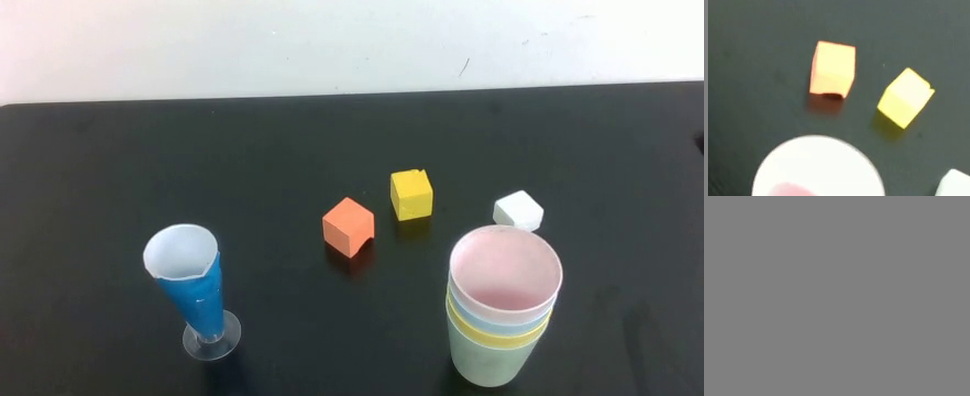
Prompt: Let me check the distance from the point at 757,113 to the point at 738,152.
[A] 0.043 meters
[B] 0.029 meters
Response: [A] 0.043 meters

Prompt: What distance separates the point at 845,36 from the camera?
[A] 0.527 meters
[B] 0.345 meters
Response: [A] 0.527 meters

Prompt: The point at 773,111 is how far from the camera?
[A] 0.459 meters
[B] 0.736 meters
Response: [A] 0.459 meters

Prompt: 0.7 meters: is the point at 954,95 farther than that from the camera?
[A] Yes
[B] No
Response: [B] No

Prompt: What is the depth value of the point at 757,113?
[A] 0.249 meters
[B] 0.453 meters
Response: [B] 0.453 meters

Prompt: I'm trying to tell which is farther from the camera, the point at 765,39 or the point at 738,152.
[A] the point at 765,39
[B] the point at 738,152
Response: [A] the point at 765,39

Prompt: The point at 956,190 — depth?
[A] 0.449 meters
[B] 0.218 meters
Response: [A] 0.449 meters

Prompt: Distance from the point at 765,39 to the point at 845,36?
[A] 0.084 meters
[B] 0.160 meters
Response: [A] 0.084 meters

